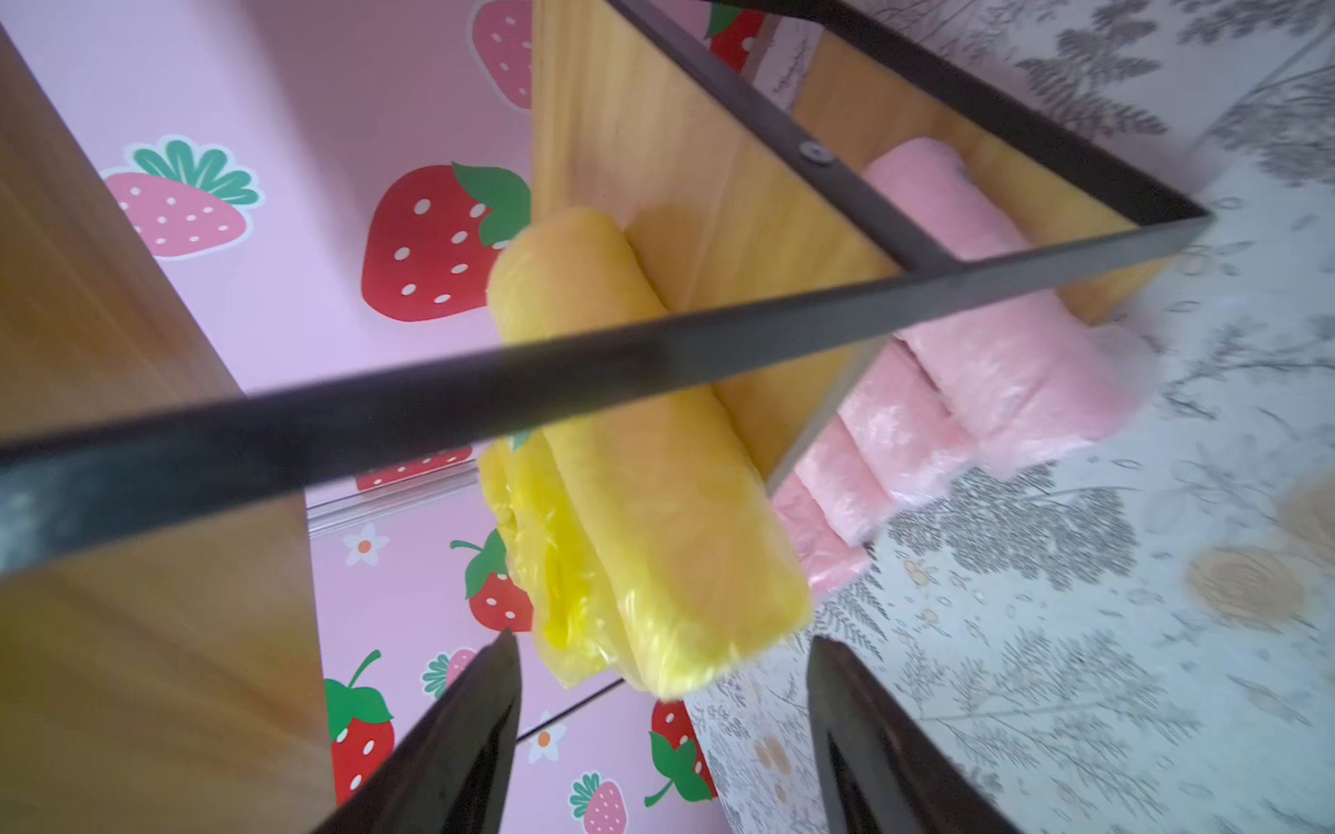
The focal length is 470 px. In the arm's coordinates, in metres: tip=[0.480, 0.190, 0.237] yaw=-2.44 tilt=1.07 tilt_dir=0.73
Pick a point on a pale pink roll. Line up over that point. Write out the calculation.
Pale pink roll: pixel (915, 447)
Going straight down, the gripper lands at: (809, 595)
Gap right in the picture ~ -0.056 m (measured in the arm's xy plane; from this camera angle, the point appears right of the landing spot)
Gap up in the picture ~ -0.029 m (measured in the arm's xy plane; from this camera angle, the point appears above the landing spot)
Picture right, in the arm's axes = (cos(yaw), sin(yaw)) = (cos(-2.44), sin(-2.44)) = (-0.764, -0.645)
Picture up, in the arm's axes = (-sin(yaw), cos(yaw)) = (0.645, -0.764)
Move = gap right * picture right + gap up * picture up = -0.056 * (-0.764, -0.645) + (-0.029) * (0.645, -0.764) = (0.024, 0.058) m
Target = tip + move = (0.480, 0.190) + (0.024, 0.058) = (0.504, 0.248) m
Length of the move = sqrt(0.024**2 + 0.058**2) = 0.063 m
Already lined up (within 0.02 m)? 0.063 >= 0.02, so no
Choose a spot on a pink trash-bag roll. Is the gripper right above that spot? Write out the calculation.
Pink trash-bag roll: pixel (1026, 380)
Going straight down, the gripper lands at: (809, 595)
Gap right in the picture ~ -0.023 m (measured in the arm's xy plane; from this camera angle, the point appears right of the landing spot)
Gap up in the picture ~ 0.017 m
Picture right, in the arm's axes = (cos(yaw), sin(yaw)) = (cos(-2.44), sin(-2.44)) = (-0.764, -0.645)
Picture up, in the arm's axes = (-sin(yaw), cos(yaw)) = (0.645, -0.764)
Move = gap right * picture right + gap up * picture up = -0.023 * (-0.764, -0.645) + 0.017 * (0.645, -0.764) = (0.029, 0.002) m
Target = tip + move = (0.480, 0.190) + (0.029, 0.002) = (0.509, 0.192) m
Length of the move = sqrt(0.029**2 + 0.002**2) = 0.029 m
Lined up (within 0.02 m)? 0.029 >= 0.02, so no
